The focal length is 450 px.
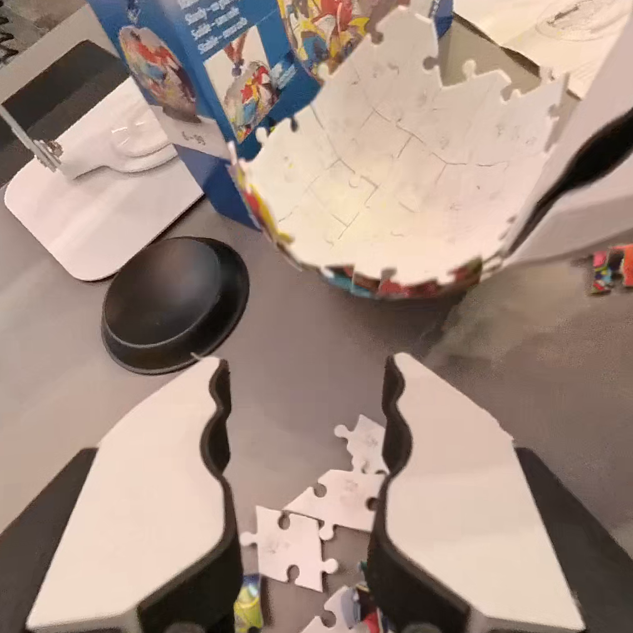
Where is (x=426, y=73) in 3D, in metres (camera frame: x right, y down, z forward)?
(0.044, -0.095, 0.206)

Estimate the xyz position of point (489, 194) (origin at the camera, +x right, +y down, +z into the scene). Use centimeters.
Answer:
(6.8, -4.4, 19.0)

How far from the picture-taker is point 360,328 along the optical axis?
0.718 ft

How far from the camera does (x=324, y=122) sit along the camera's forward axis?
190mm

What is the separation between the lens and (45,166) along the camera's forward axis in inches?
13.07

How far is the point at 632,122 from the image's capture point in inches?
5.04

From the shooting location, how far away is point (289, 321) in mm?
232

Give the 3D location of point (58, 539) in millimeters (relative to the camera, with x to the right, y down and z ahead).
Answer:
(-41, 36, 65)

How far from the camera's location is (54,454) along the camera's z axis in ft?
0.72

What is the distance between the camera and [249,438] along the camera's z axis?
0.655ft

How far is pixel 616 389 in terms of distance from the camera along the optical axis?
174 mm

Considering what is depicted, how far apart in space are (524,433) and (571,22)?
0.25 m

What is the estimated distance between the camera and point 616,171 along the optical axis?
0.13 meters
